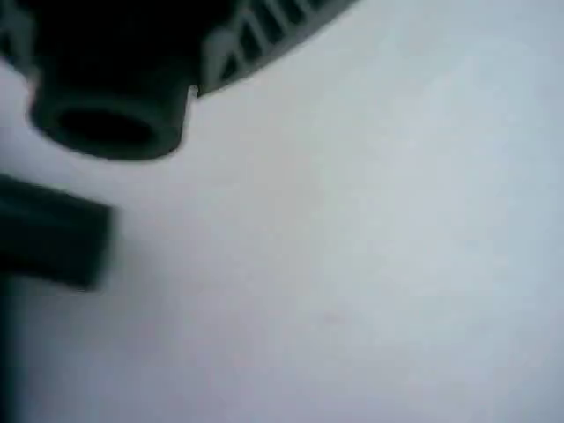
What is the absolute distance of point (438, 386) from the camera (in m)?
0.206

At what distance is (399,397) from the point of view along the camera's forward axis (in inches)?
8.14

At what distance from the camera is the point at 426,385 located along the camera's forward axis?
20.6 centimetres

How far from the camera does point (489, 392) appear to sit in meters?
0.205

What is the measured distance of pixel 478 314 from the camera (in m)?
0.205
